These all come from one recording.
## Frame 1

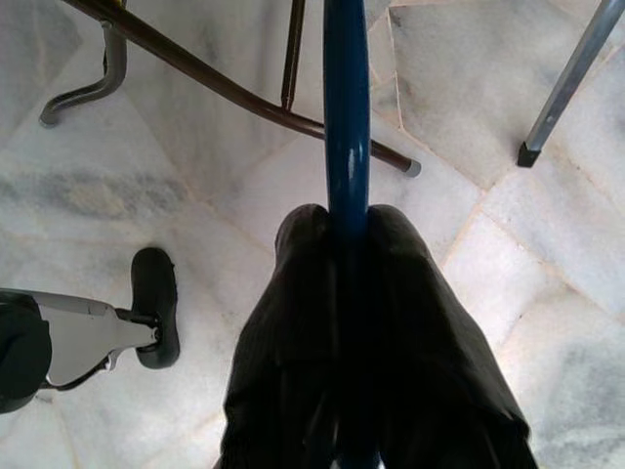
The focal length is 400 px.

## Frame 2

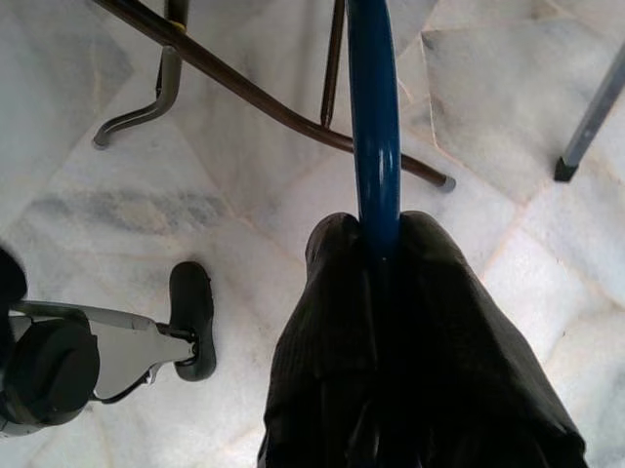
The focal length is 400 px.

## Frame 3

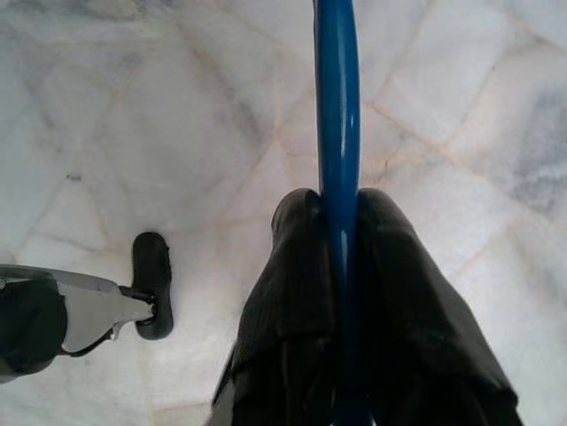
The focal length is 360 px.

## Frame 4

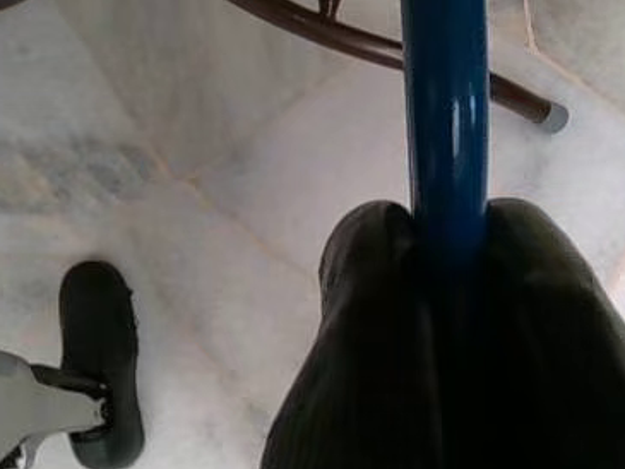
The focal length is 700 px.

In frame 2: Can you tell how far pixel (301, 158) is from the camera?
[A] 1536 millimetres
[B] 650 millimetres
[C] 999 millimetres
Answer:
[B]
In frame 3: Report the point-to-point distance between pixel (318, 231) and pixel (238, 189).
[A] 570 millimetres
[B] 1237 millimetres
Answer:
[A]
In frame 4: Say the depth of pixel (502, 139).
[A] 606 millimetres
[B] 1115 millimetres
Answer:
[A]
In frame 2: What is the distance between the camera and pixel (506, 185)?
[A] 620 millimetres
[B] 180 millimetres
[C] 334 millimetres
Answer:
[A]
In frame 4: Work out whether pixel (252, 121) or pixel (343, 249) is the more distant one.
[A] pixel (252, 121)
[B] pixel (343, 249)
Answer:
[A]
